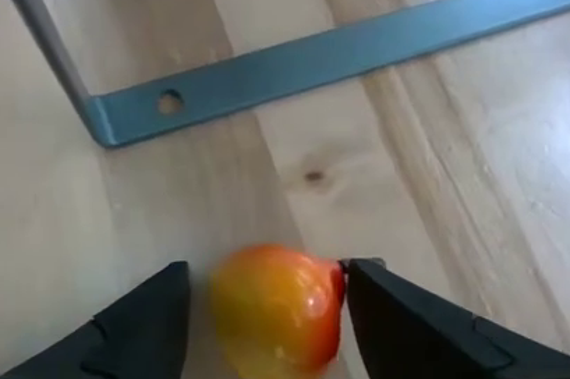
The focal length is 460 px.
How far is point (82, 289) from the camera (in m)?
0.11
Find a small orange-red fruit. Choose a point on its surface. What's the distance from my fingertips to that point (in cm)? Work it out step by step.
Where the fingertips would meet: at (280, 284), depth ≈ 10.9 cm
Small orange-red fruit: at (273, 314), depth ≈ 9.4 cm
Forward = object depth − fingertip depth = 9.4 − 10.9 = -1.5 cm
Right of the fingertips ≈ -0.3 cm
Down from the fingertips ≈ 0.4 cm
Total distance = √(forward² + right² + down²) = √((-1.5)² + (-0.3)² + 0.4²) = 1.6 cm
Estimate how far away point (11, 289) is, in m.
0.11
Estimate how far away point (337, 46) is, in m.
0.13
